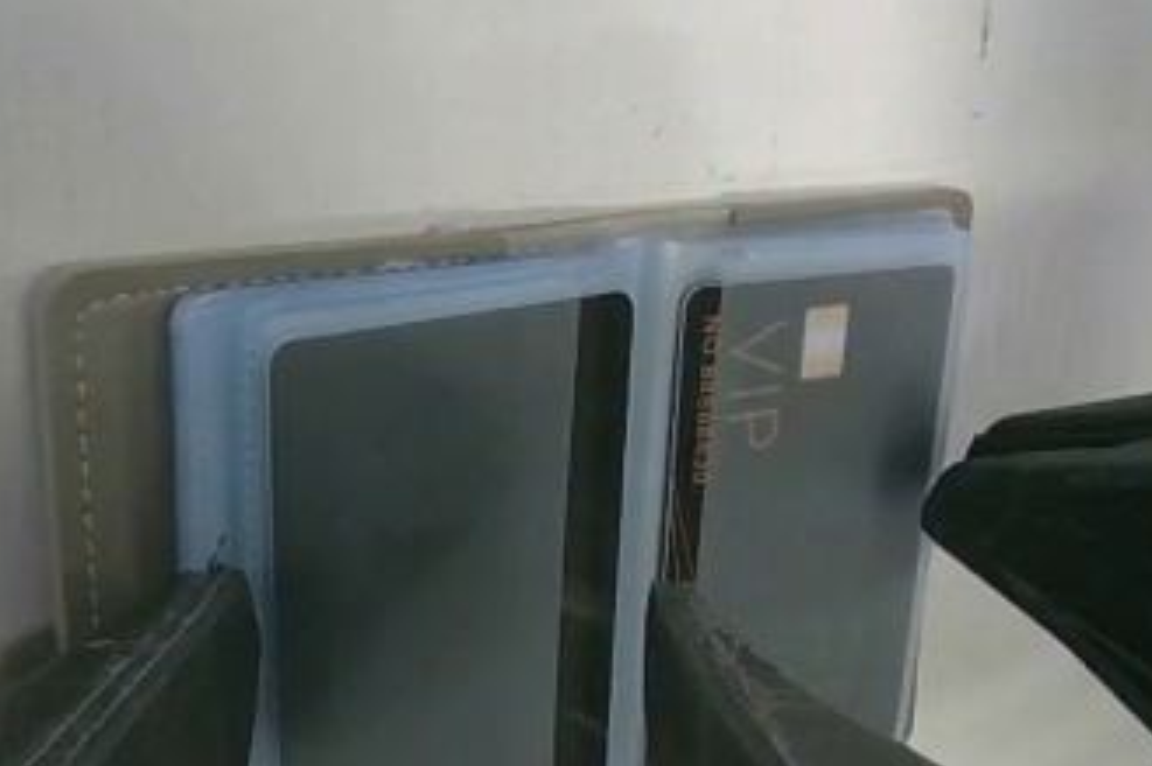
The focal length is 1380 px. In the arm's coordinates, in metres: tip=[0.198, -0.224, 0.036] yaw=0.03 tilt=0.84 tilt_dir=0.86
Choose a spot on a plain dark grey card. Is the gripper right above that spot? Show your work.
Plain dark grey card: pixel (418, 431)
Where the gripper would land: (363, 550)
Error right in the picture ≈ 0.007 m
Error up in the picture ≈ 0.013 m
Picture right, in the arm's axes = (cos(yaw), sin(yaw)) = (cos(0.03), sin(0.03)) = (1.000, 0.030)
Picture up, in the arm's axes = (-sin(yaw), cos(yaw)) = (-0.030, 1.000)
Move = error right · picture right + error up · picture up = 0.007 · (1.000, 0.030) + 0.013 · (-0.030, 1.000) = (0.007, 0.013) m
Target = tip + move = (0.198, -0.224) + (0.007, 0.013) = (0.205, -0.211) m
Length of the move = √(0.007² + 0.013²) = 0.015 m
Lined up (within 0.02 m)? 0.015 < 0.02, so yes
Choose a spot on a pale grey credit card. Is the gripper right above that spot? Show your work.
Pale grey credit card: pixel (807, 400)
Where the gripper would land: (363, 550)
Error right in the picture ≈ 0.076 m
Error up in the picture ≈ 0.006 m
Picture right, in the arm's axes = (cos(yaw), sin(yaw)) = (cos(0.03), sin(0.03)) = (1.000, 0.030)
Picture up, in the arm's axes = (-sin(yaw), cos(yaw)) = (-0.030, 1.000)
Move = error right · picture right + error up · picture up = 0.076 · (1.000, 0.030) + 0.006 · (-0.030, 1.000) = (0.076, 0.008) m
Target = tip + move = (0.198, -0.224) + (0.076, 0.008) = (0.274, -0.216) m
Length of the move = √(0.076² + 0.008²) = 0.076 m
Lined up (within 0.02 m)? 0.076 ≥ 0.02, so no
